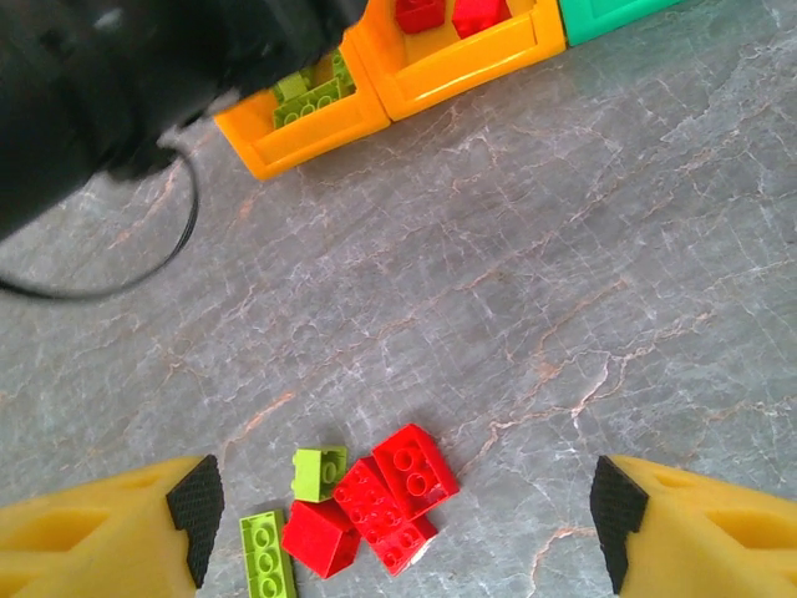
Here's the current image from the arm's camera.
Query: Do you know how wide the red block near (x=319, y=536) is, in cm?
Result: 5.2
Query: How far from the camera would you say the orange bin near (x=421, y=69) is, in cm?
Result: 31.2
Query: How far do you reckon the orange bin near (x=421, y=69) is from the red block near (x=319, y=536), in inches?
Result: 11.8
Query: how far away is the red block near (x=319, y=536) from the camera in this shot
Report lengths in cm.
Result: 29.6
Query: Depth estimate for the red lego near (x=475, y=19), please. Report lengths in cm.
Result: 31.6
